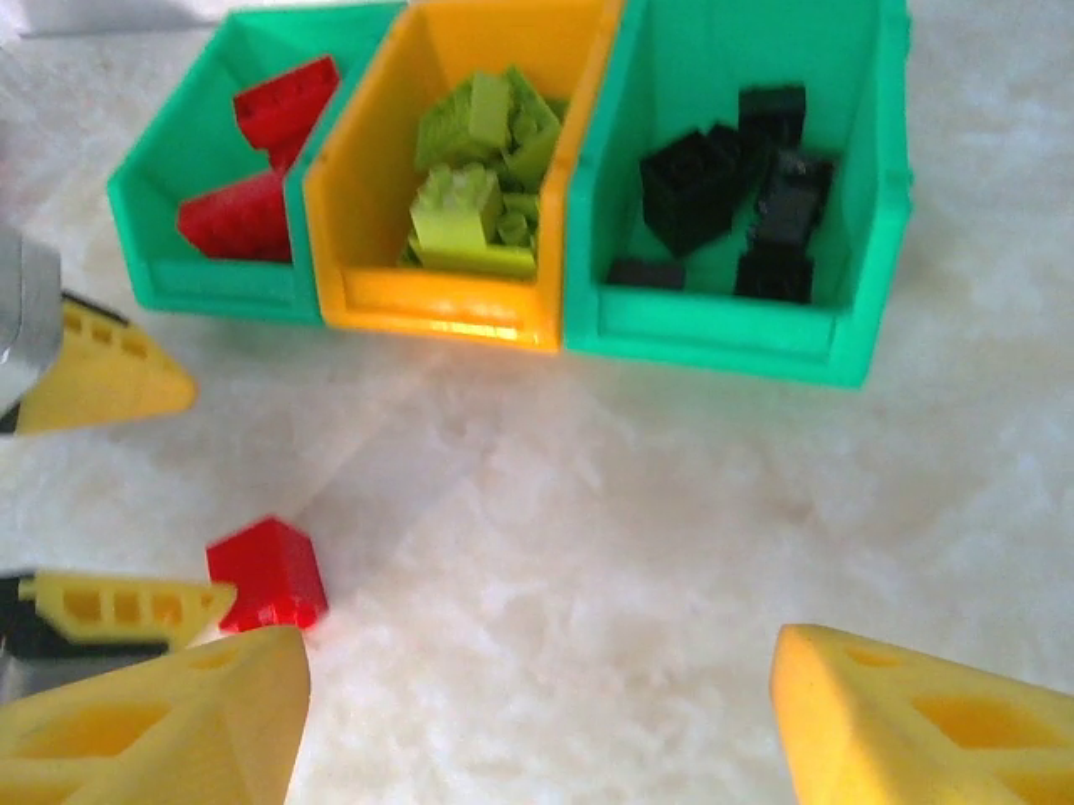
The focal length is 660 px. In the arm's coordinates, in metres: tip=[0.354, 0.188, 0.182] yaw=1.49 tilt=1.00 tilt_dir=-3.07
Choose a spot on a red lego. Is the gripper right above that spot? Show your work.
Red lego: pixel (271, 576)
Where the gripper would land: (645, 742)
Offset right in the picture ≈ -0.139 m
Offset up in the picture ≈ 0.059 m
Picture right, in the arm's axes = (cos(yaw), sin(yaw)) = (cos(1.49), sin(1.49)) = (0.081, 0.997)
Picture up, in the arm's axes = (-sin(yaw), cos(yaw)) = (-0.997, 0.081)
Move = offset right × picture right + offset up × picture up = -0.139 × (0.081, 0.997) + 0.059 × (-0.997, 0.081) = (-0.070, -0.134) m
Goal = tip + move = (0.354, 0.188) + (-0.070, -0.134) = (0.284, 0.054) m
Length of the move = √((-0.070)² + (-0.134)²) = 0.151 m
Lined up (within 0.02 m)? 0.151 ≥ 0.02, so no
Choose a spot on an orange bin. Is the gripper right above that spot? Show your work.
Orange bin: pixel (438, 309)
Where the gripper would land: (645, 742)
Offset right in the picture ≈ -0.073 m
Offset up in the picture ≈ 0.174 m
Picture right, in the arm's axes = (cos(yaw), sin(yaw)) = (cos(1.49), sin(1.49)) = (0.081, 0.997)
Picture up, in the arm's axes = (-sin(yaw), cos(yaw)) = (-0.997, 0.081)
Move = offset right × picture right + offset up × picture up = -0.073 × (0.081, 0.997) + 0.174 × (-0.997, 0.081) = (-0.179, -0.059) m
Goal = tip + move = (0.354, 0.188) + (-0.179, -0.059) = (0.175, 0.129) m
Length of the move = √((-0.179)² + (-0.059)²) = 0.188 m
Lined up (within 0.02 m)? 0.188 ≥ 0.02, so no
